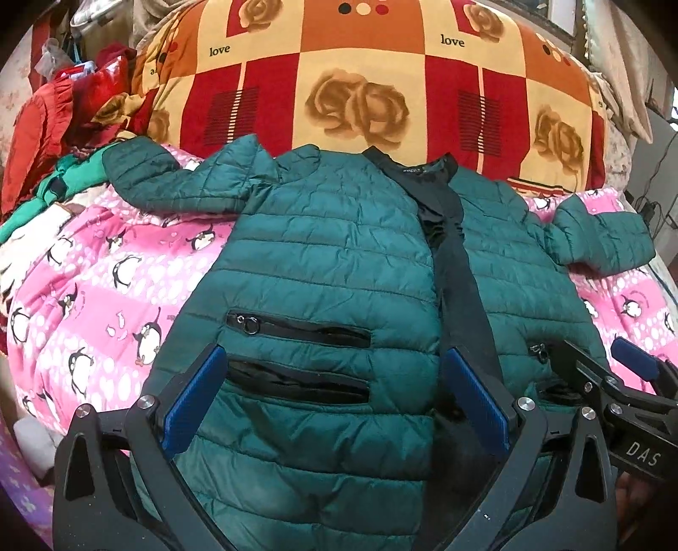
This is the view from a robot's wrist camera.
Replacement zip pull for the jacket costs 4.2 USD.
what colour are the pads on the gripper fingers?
The gripper pads are blue.
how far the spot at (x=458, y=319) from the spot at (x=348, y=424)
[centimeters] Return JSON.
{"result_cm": 12.6}
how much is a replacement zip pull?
A replacement zip pull costs 4.2 USD.
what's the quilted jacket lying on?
It's lying on a pink sheet with a penguin print.
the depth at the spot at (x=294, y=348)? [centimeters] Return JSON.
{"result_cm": 17.9}
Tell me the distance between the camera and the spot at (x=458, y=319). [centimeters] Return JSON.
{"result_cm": 20.3}
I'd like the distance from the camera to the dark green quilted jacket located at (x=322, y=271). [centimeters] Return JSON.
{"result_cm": 22.7}
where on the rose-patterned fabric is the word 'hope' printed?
It doesn't say 'hope', the word printed near the top of that fabric is 'love'.
